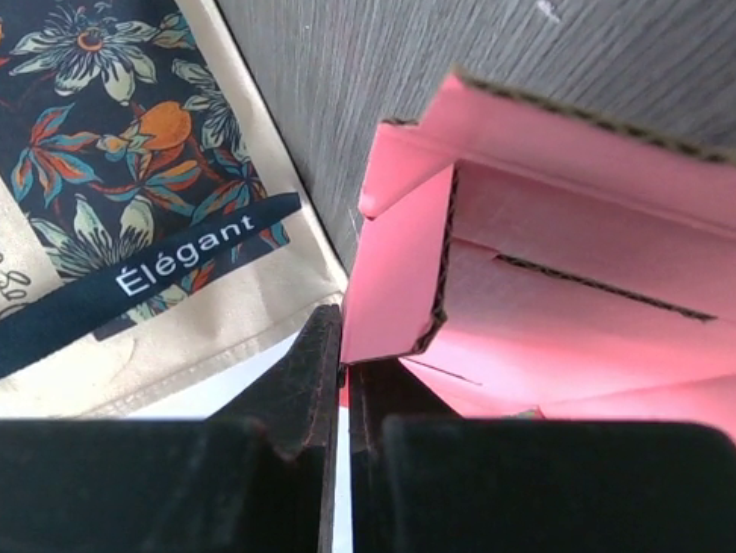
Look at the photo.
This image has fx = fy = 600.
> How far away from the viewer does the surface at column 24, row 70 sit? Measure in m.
About 0.317 m.
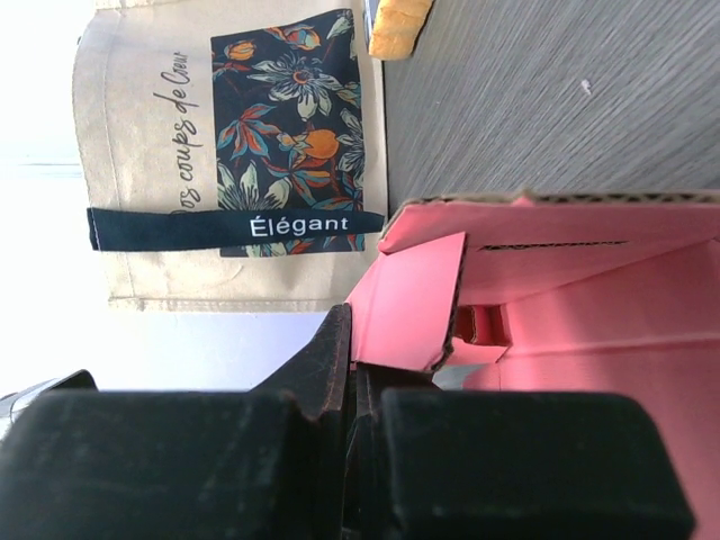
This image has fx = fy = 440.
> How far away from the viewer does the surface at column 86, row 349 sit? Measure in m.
About 0.739 m.
